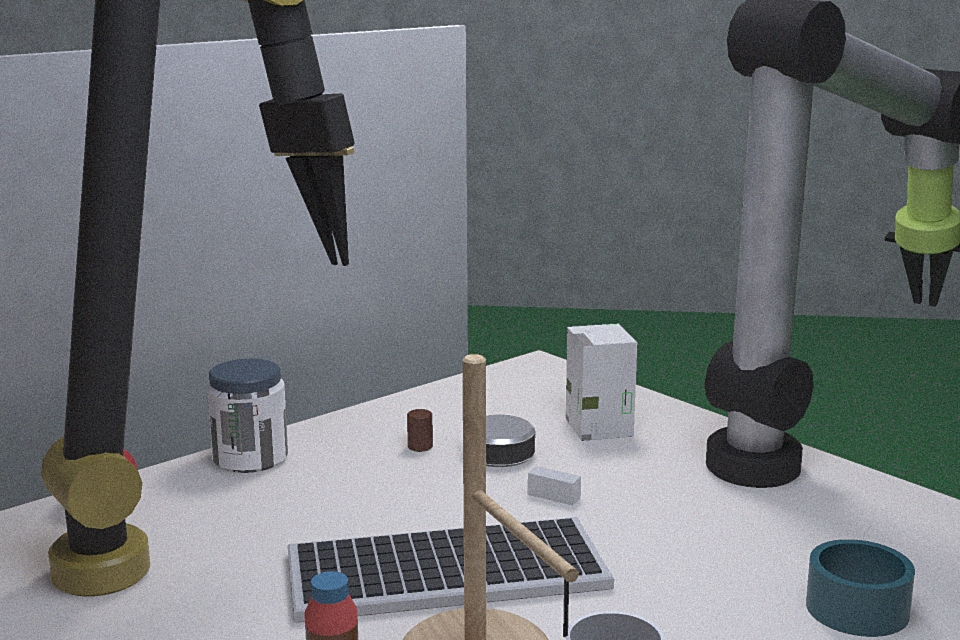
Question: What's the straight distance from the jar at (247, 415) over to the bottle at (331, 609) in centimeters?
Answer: Roughly 45 centimetres in a straight line.

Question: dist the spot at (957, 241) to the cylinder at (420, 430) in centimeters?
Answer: I get 71 centimetres.

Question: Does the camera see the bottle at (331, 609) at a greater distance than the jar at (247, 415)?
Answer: No.

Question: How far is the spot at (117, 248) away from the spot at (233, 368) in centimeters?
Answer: I get 35 centimetres.

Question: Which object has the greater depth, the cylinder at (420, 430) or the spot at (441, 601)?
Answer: The cylinder at (420, 430) is deeper.

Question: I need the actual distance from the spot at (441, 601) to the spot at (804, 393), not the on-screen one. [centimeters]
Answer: My estimate is 50 centimetres.

